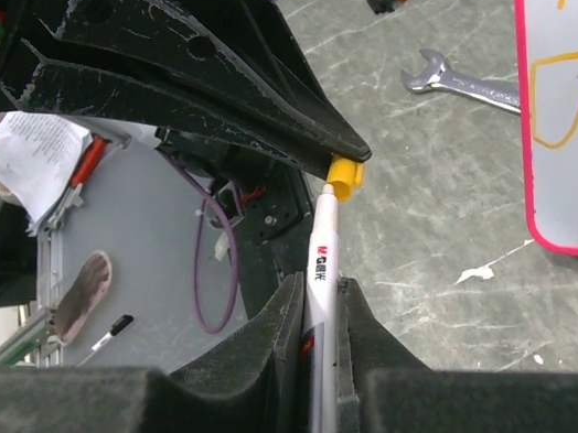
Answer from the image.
Say the depth of point (364,227).
(A) 81 cm (B) 48 cm
=> (B)
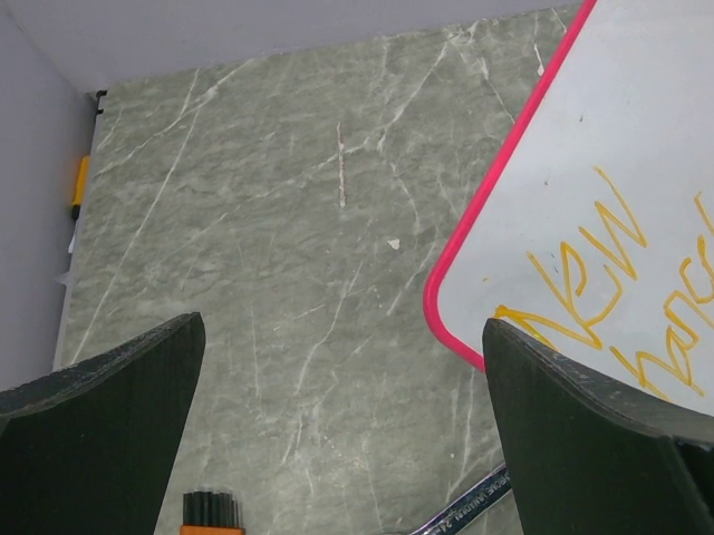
Say the depth of point (277,301).
(A) 25 cm (B) 44 cm (C) 14 cm
=> (B)
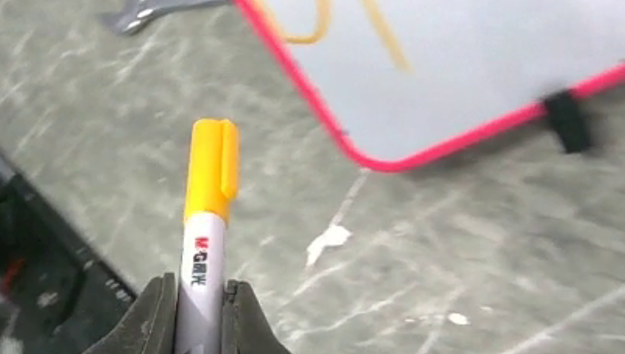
Say the depth of point (42,47).
(A) 27 cm (B) 52 cm
=> (B)
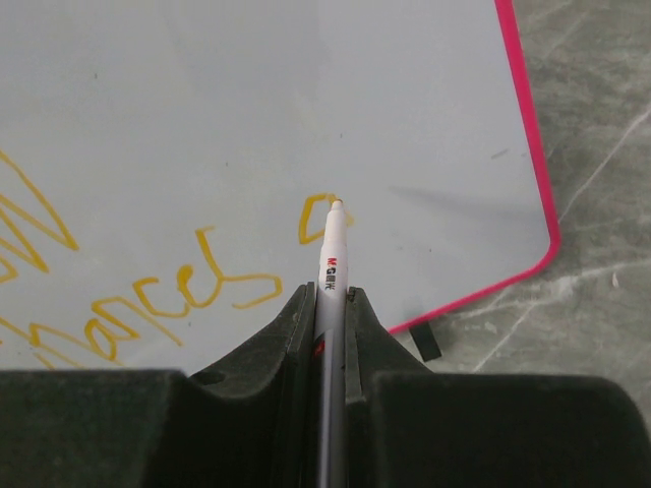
Say the depth of point (366,132).
(A) 13 cm (B) 21 cm (C) 5 cm (D) 8 cm
=> (B)
